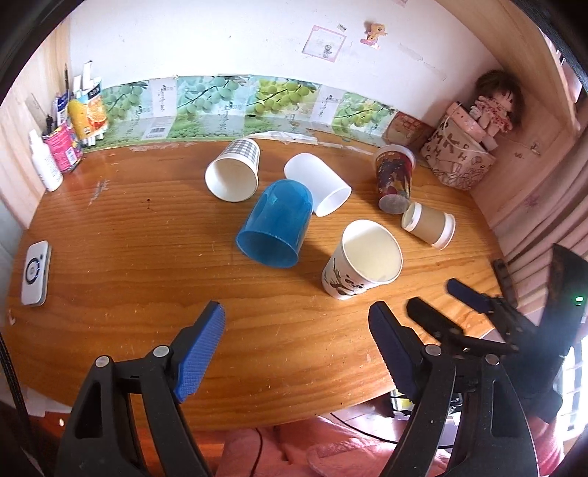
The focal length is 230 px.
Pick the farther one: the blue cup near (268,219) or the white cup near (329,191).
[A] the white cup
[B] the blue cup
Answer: [A]
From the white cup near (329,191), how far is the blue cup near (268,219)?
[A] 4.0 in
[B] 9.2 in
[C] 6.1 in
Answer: [A]
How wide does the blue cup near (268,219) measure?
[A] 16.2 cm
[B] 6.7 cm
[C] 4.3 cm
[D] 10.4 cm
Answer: [B]
